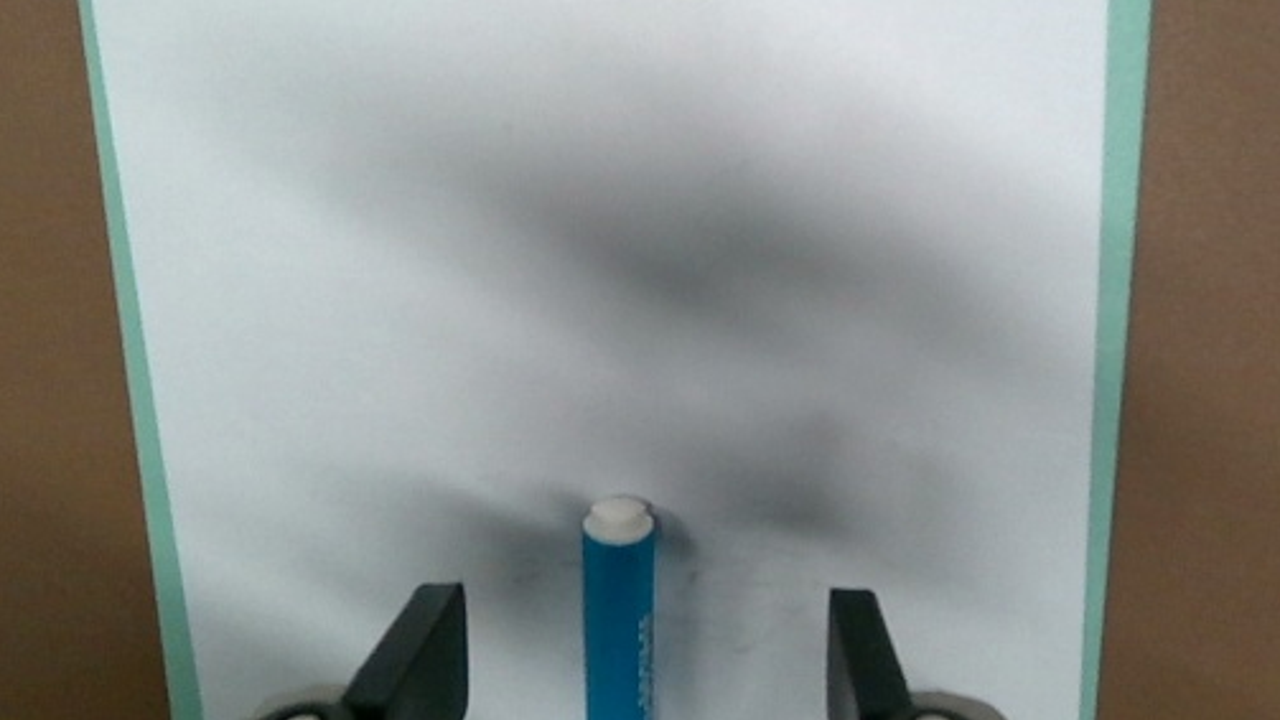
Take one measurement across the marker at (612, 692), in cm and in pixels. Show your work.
Physical size: about 1.5 cm
Edge pixels: (586, 692), (655, 692)
Size in the image = 655 - 586 = 69 px
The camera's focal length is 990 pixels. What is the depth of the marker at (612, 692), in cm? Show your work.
Depth = focal length * physical size / size in the image = 990 * 1.5 / 69 = 21.5 cm
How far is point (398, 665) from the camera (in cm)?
12.9
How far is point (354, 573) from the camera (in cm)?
23.0
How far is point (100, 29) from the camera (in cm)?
20.7
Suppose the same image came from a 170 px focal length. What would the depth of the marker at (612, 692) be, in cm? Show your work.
Depth = focal length * physical size / size in the image = 170 * 1.5 / 69 = 3.7 cm
